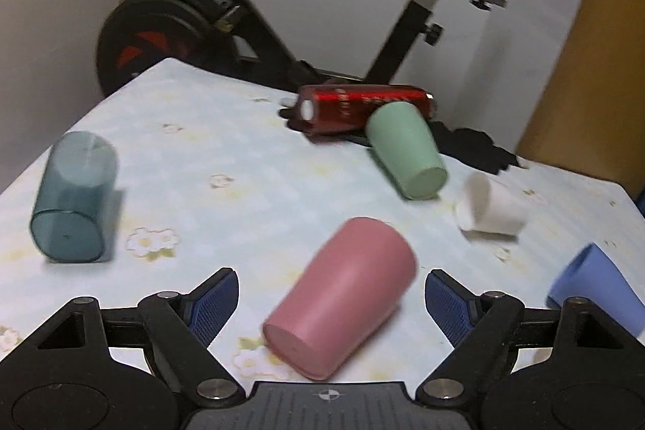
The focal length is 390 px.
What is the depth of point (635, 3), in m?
0.418
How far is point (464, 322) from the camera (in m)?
0.106
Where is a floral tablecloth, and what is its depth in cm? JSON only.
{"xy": [244, 166], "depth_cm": 39.7}
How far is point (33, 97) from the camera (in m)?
0.771
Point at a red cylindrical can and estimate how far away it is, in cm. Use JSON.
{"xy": [363, 106], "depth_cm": 45.8}
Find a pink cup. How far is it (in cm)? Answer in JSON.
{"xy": [342, 312], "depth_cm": 22.2}
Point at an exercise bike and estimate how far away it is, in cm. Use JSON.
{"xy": [213, 6], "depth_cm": 81.5}
